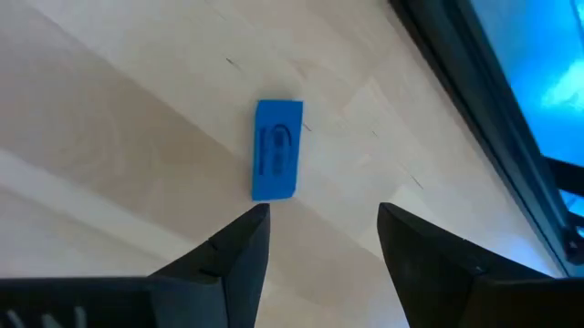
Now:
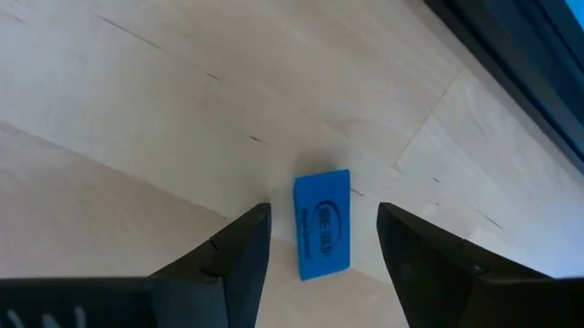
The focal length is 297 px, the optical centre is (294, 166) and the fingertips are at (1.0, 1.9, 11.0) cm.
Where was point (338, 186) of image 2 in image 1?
[293, 115]
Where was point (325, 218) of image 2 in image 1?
[279, 141]
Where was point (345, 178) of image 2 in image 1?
[299, 108]
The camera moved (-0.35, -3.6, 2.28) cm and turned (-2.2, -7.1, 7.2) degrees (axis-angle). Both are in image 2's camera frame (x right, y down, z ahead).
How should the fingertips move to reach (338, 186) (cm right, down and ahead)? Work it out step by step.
Same point in image 1: (293, 115)
Lens distortion: small
With the camera's turn undone = (293, 115) rotated by (2.2, 7.1, -7.2) degrees = (323, 101)
Disparity in y = 101 - 186 = -85 px
Pixels from centre = 101 - 166 = -65 px
Depth = (focal length · move down - pixels from centre · move ahead) / disparity = (297 · (-3.6) - (-65) · 2.28) / (-85) = (-1069.2 - (-148.2)) / (-85) = -921 / (-85) = 10.8 cm
Right of the camera = (x - centre x) · depth / focal length = (338 - 294) · 10.8 / 297 = 1.6 cm
Down from the camera = (y - centre y) · depth / focal length = (186 - 166) · 10.8 / 297 = 0.7 cm
From the fingertips = (right, down, depth) - fingertips = (1.6, 0.7, 10.8) - (1.0, 1.9, 11.0) = (0.6, -1.2, -0.2) cm
Would closing now pinch that exact spot? maybe
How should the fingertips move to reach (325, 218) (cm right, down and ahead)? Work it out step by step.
Same point in image 1: (279, 141)
Lens distortion: small
With the camera's turn undone = (279, 141) rotated by (2.2, 7.1, -7.2) degrees = (312, 129)
Disparity in y = 129 - 218 = -89 px
Pixels from centre = 129 - 166 = -37 px
Depth = (focal length · move down - pixels from centre · move ahead) / disparity = (297 · (-3.6) - (-37) · 2.28) / (-89) = (-1069.2 - (-84.36)) / (-89) = -984.84 / (-89) = 11.1 cm
Right of the camera = (x - centre x) · depth / focal length = (325 - 294) · 11.1 / 297 = 1.2 cm
Down from the camera = (y - centre y) · depth / focal length = (218 - 166) · 11.1 / 297 = 1.9 cm
From the fingertips = (right, down, depth) - fingertips = (1.2, 1.9, 11.1) - (1.0, 1.9, 11.0) = (0.2, 0.0, 0.1) cm
Would closing now pinch that exact spot? yes
